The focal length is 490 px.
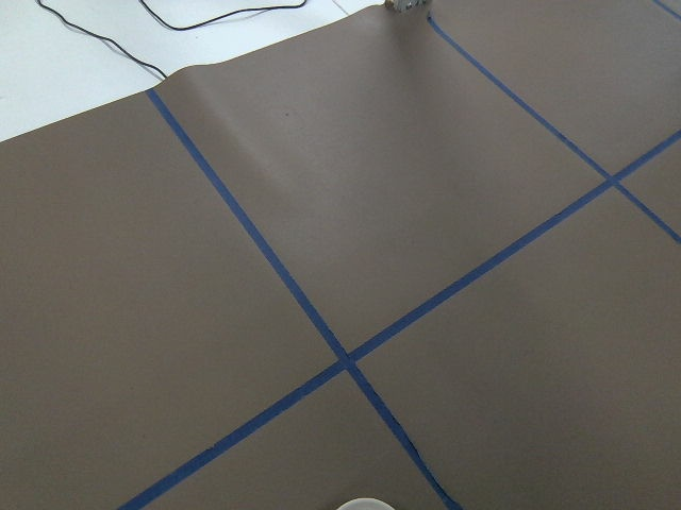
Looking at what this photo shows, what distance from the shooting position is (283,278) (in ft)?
1.575

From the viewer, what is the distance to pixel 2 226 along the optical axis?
47.4 centimetres

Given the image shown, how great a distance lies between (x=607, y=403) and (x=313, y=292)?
29.0cm

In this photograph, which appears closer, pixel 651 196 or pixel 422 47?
pixel 651 196

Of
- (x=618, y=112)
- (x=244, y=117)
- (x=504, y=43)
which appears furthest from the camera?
(x=504, y=43)

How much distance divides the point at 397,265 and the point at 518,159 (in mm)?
220

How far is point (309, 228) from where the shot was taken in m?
0.512

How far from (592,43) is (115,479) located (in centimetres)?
81.3

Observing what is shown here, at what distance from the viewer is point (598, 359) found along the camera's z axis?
1.558 ft

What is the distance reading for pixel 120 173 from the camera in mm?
520

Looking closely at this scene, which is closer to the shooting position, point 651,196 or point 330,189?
point 330,189

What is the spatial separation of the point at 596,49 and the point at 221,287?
25.32 inches

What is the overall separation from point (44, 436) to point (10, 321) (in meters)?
0.110

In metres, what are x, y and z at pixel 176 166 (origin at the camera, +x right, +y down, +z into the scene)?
(-0.178, -0.099, 0.533)

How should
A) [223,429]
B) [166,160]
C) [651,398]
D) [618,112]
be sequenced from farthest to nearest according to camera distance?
[618,112] → [166,160] → [651,398] → [223,429]

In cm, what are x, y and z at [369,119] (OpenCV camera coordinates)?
(3.5, -16.8, 60.0)

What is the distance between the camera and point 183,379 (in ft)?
1.383

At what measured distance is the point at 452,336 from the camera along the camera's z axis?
46.9 centimetres

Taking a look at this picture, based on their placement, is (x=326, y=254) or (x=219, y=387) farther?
(x=326, y=254)

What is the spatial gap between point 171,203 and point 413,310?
26.8 cm

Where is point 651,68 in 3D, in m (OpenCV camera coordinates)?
(0.452, -0.276, 0.716)

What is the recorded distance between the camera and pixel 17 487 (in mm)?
368

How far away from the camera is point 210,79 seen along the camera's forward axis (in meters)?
0.601
